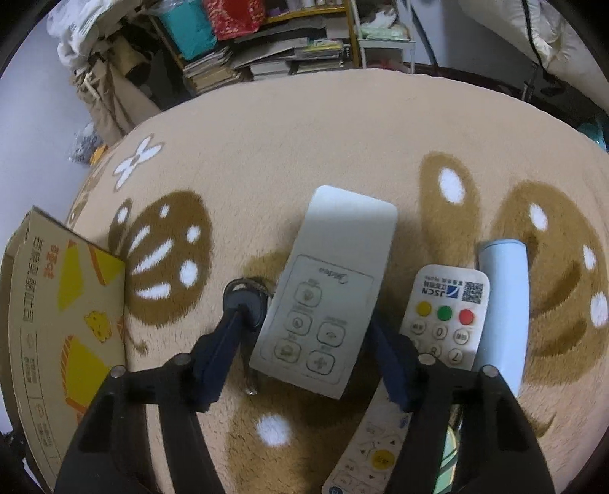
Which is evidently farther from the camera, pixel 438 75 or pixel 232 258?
pixel 438 75

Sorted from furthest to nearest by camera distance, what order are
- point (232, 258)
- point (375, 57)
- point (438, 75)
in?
1. point (438, 75)
2. point (375, 57)
3. point (232, 258)

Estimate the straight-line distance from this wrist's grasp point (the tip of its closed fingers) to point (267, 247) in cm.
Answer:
4.8

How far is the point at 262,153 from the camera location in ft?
0.58

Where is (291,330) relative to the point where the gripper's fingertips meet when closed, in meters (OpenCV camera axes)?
(-0.007, 0.000, -0.024)

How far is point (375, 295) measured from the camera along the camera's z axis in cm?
10.4

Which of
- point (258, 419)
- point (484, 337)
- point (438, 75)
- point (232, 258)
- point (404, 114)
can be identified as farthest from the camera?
point (438, 75)

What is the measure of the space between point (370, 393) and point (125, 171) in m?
0.35

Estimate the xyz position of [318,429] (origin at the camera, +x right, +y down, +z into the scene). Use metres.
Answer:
(0.008, 0.095, 0.099)

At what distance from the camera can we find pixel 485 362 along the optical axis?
7.8 centimetres

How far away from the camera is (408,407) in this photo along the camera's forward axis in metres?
0.06

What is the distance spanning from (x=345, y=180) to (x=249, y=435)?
0.562ft

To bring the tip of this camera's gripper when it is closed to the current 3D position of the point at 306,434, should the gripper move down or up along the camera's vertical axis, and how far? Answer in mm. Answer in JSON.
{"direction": "down", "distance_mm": 62}

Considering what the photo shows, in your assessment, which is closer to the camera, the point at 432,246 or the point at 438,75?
the point at 432,246

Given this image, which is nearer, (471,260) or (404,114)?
(471,260)

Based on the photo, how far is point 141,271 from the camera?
0.526 feet

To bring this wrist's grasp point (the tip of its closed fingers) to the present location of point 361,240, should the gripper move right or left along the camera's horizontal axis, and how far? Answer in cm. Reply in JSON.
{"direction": "right", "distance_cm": 2.7}

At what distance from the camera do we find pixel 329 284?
10.8 cm

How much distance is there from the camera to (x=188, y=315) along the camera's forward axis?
13.8 cm

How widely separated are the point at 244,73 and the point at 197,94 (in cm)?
23.0

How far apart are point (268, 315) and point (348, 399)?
0.06 meters

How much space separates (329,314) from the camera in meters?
0.10

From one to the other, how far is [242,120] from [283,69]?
30.16 inches

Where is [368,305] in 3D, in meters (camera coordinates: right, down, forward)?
(0.030, 0.024, 0.103)

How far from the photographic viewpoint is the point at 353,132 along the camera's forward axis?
0.17 meters

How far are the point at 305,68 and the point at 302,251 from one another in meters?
0.93

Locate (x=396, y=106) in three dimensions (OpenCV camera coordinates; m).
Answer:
(0.085, -0.132, 0.172)
